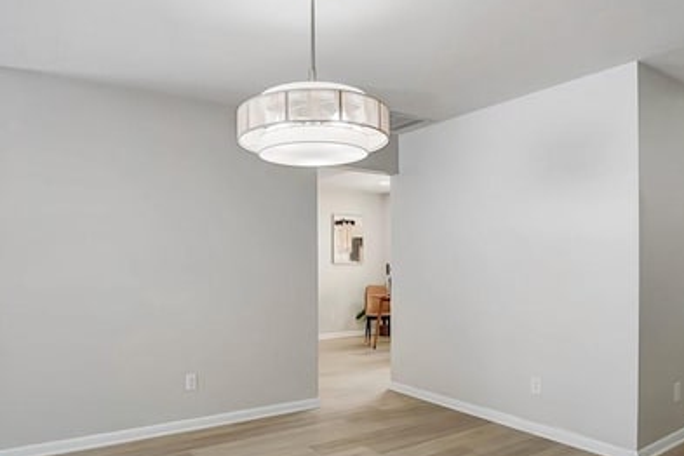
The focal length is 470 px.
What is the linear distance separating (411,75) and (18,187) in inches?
111

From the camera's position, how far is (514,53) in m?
3.12

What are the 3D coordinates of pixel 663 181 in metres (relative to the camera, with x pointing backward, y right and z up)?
(-3.44, 2.24, 0.31)

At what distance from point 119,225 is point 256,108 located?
2.06 meters

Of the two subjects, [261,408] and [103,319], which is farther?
[261,408]

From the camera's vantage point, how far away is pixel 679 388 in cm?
350

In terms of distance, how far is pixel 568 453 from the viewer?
3.23 metres

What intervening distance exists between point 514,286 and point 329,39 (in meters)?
2.39

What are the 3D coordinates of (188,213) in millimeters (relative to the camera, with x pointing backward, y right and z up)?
(-3774, -1252, 110)

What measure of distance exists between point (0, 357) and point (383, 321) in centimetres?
631

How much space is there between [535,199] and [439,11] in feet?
5.98

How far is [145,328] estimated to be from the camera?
11.5 feet

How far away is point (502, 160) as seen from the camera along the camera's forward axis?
13.3 feet

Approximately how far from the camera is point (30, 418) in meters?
3.04

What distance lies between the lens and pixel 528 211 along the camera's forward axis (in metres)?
3.83

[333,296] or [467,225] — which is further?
[333,296]

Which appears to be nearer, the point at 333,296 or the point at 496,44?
the point at 496,44

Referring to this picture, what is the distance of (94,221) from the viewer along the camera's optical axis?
11.1 ft

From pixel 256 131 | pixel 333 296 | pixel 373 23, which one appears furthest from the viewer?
pixel 333 296

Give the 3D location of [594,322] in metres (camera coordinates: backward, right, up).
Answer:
(-3.36, 1.77, -0.68)

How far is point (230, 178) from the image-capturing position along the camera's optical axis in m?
3.99

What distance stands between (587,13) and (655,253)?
170 cm

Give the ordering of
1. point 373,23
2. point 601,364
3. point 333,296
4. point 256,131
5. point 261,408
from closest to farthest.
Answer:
1. point 256,131
2. point 373,23
3. point 601,364
4. point 261,408
5. point 333,296
